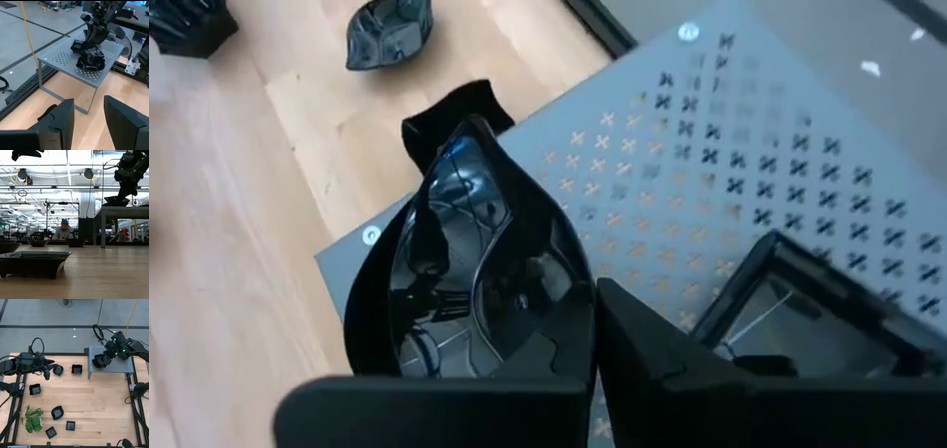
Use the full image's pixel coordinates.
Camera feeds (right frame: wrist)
Which would the camera see as farther away: point x=447, y=36 or the square mini plate at x=809, y=312? Return JSON.

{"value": "point x=447, y=36"}

Which would the camera see as farther away: the black leaf-like mini plate at x=463, y=263 or point x=763, y=105? Return JSON.

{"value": "point x=763, y=105"}

Which would the camera see as farther away: point x=844, y=348 or point x=332, y=252? Return JSON.

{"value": "point x=332, y=252"}

Point x=673, y=116 and the black leaf-like mini plate at x=463, y=263: distance in cm? Return JSON.

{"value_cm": 11.2}

